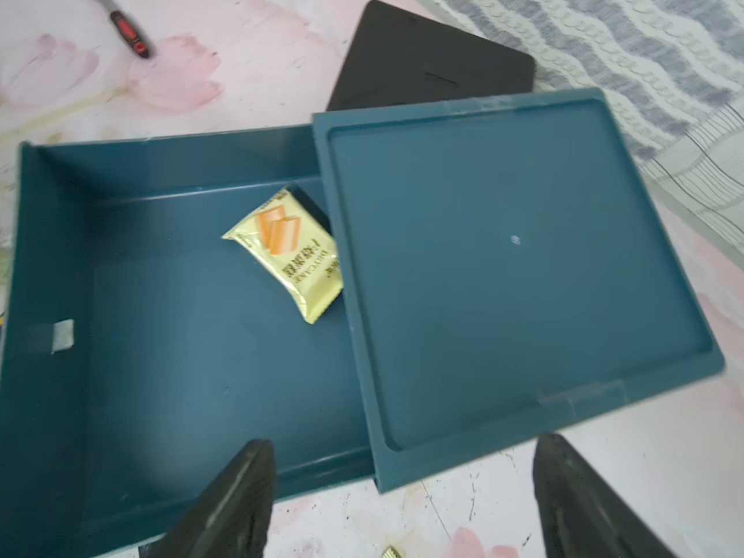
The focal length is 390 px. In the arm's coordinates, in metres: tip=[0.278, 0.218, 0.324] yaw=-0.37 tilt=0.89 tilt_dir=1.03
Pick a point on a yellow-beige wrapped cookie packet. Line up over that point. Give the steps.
Yellow-beige wrapped cookie packet: pixel (283, 251)
Where the gripper would land: (362, 442)
Offset right in the image ≈ -0.049 m
Offset up in the image ≈ 0.098 m
Image right, in the arm's axes = (cos(yaw), sin(yaw)) = (cos(-0.37), sin(-0.37)) = (0.932, -0.362)
Image up, in the arm's axes = (-sin(yaw), cos(yaw)) = (0.362, 0.932)
Move = offset right * image right + offset up * image up = -0.049 * (0.932, -0.362) + 0.098 * (0.362, 0.932) = (-0.010, 0.109) m
Goal = tip + move = (0.278, 0.218) + (-0.010, 0.109) = (0.268, 0.327) m
Distance to move = sqrt((-0.010)^2 + 0.109^2) = 0.109 m
Already lined up (within 0.02 m)? 0.109 >= 0.02, so no
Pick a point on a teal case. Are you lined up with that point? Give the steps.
Teal case: pixel (511, 258)
Where the gripper would land: (362, 442)
Offset right in the image ≈ 0.079 m
Offset up in the image ≈ 0.086 m
Image right, in the arm's axes = (cos(yaw), sin(yaw)) = (cos(-0.37), sin(-0.37)) = (0.932, -0.362)
Image up, in the arm's axes = (-sin(yaw), cos(yaw)) = (0.362, 0.932)
Move = offset right * image right + offset up * image up = 0.079 * (0.932, -0.362) + 0.086 * (0.362, 0.932) = (0.105, 0.052) m
Goal = tip + move = (0.278, 0.218) + (0.105, 0.052) = (0.383, 0.270) m
Distance to move = sqrt(0.105^2 + 0.052^2) = 0.117 m
Lined up (within 0.02 m)? 0.117 >= 0.02, so no
